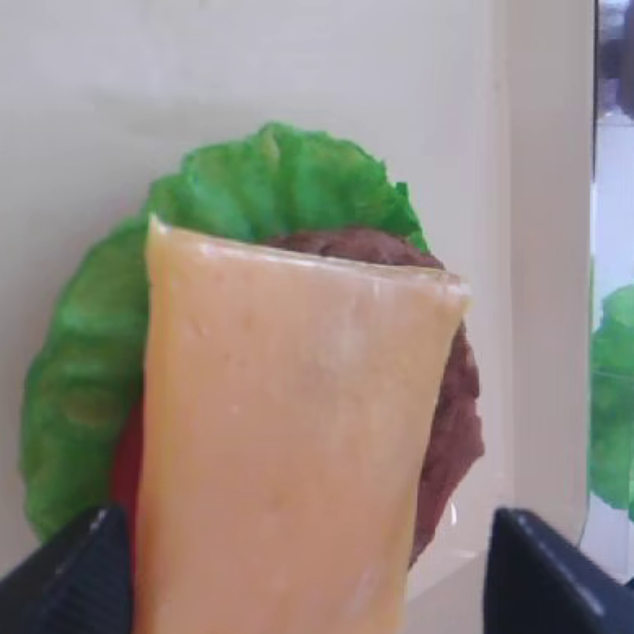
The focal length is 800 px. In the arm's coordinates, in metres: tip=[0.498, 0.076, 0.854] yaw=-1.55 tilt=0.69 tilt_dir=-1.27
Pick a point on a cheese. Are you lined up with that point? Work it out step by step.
Cheese: at (279, 491)
Spot straight below the gripper: (265, 516)
Offset right in the image ~ 0.003 m
Offset up in the image ~ 0.004 m
Image right, in the arm's axes = (cos(yaw), sin(yaw)) = (cos(-1.55), sin(-1.55)) = (0.021, -1.000)
Image up, in the arm's axes = (-sin(yaw), cos(yaw)) = (1.000, 0.021)
Move = offset right * image right + offset up * image up = 0.003 * (0.021, -1.000) + 0.004 * (1.000, 0.021) = (0.004, -0.003) m
New position = tip + move = (0.498, 0.076) + (0.004, -0.003) = (0.502, 0.073) m
Length of the move = sqrt(0.004**2 + (-0.003)**2) = 0.005 m
Lined up (within 0.02 m)? 0.005 < 0.02, so yes
